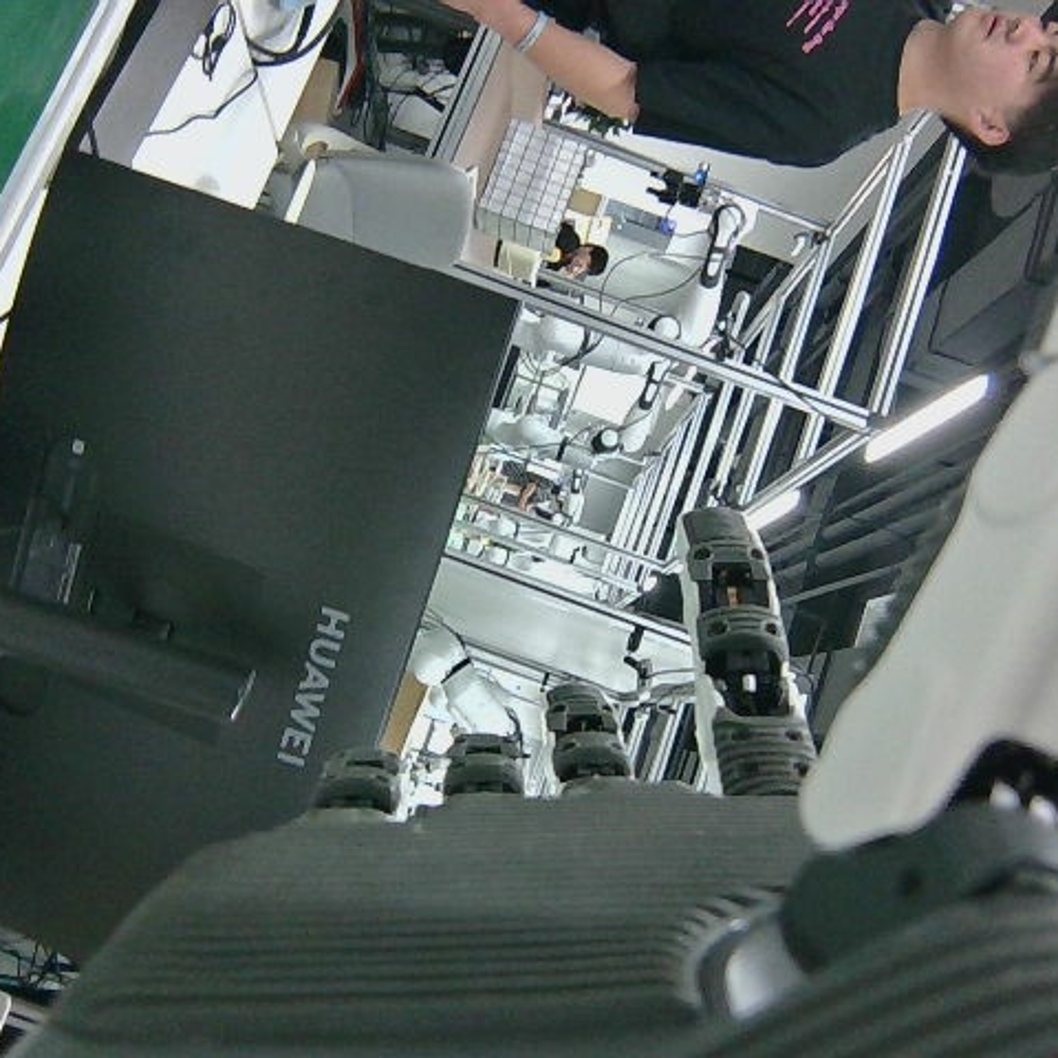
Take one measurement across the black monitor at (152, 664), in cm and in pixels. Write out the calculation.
Physical size: about 49.4 cm
Opposite edges: (63, 948), (291, 227)
Apparent size = sqrt((291 - 63)^2 + (948 - 227)^2) = 756 px
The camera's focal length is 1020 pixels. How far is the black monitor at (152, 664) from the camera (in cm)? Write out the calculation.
Distance = focal length * physical size / apparent size = 1020 * 49.4 / 756 = 66.7 cm
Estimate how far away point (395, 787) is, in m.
0.193
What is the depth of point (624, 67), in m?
1.431
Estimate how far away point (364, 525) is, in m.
0.620
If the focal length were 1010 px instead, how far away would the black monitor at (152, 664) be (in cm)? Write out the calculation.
Distance = focal length * physical size / apparent size = 1010 * 49.4 / 756 = 66.0 cm
